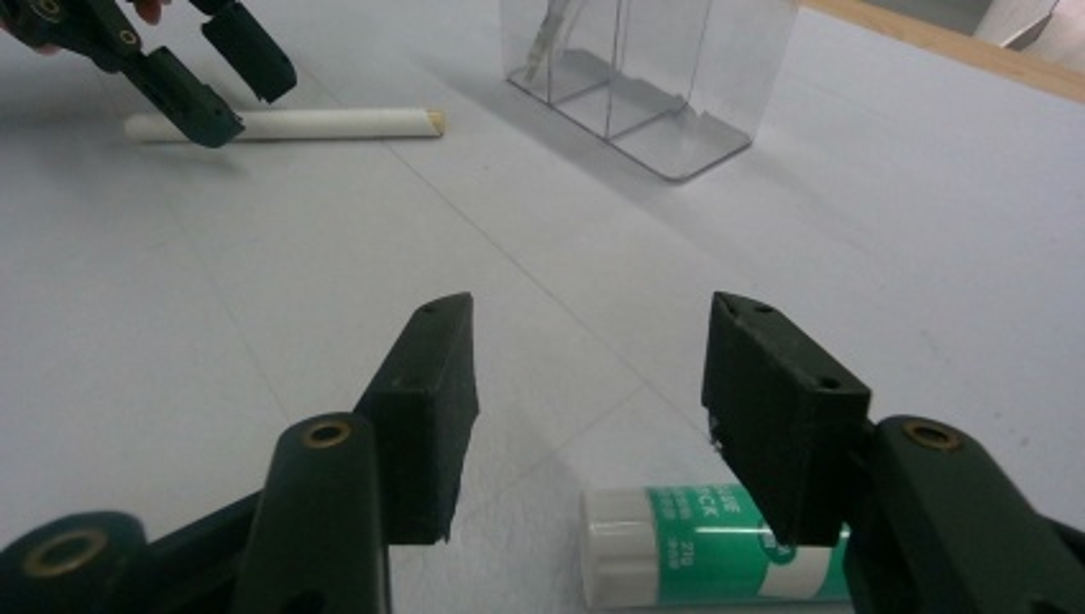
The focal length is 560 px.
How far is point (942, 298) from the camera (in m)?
0.197
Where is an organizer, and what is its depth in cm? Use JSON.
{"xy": [653, 67], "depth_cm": 21.5}
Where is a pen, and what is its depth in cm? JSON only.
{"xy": [290, 124], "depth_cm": 25.5}
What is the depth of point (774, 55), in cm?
22.3
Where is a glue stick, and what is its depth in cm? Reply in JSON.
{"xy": [710, 543], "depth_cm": 11.7}
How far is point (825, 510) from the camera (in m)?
0.072
